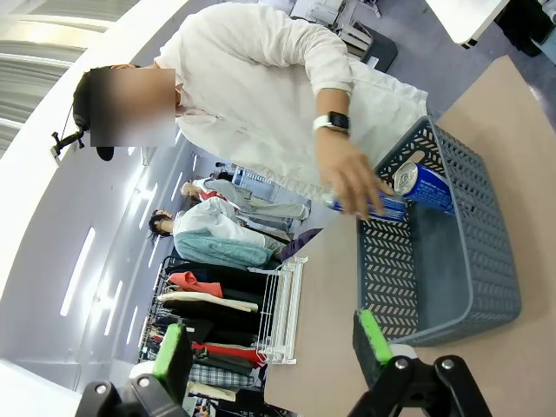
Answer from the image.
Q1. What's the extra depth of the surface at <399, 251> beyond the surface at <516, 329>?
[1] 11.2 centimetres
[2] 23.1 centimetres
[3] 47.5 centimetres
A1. [2] 23.1 centimetres

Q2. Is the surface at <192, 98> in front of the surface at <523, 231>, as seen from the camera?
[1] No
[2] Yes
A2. [1] No

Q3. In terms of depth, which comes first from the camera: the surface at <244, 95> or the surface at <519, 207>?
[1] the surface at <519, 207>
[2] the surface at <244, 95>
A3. [1] the surface at <519, 207>

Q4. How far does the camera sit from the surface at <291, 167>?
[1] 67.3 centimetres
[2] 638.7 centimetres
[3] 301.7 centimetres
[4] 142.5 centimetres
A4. [1] 67.3 centimetres

